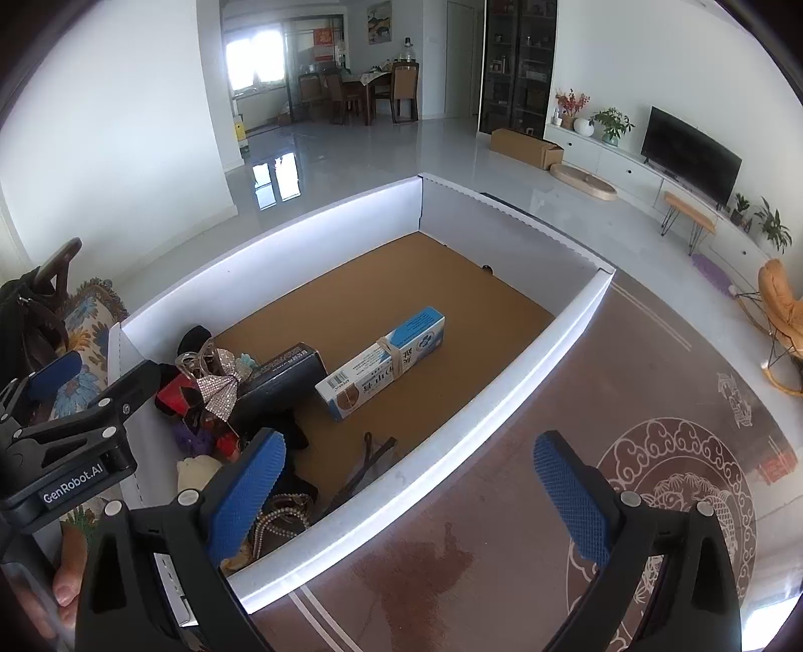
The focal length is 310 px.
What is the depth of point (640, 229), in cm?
165.7
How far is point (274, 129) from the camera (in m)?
3.701
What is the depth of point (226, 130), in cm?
215.7
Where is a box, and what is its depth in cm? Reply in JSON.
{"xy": [366, 374], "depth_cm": 26.2}
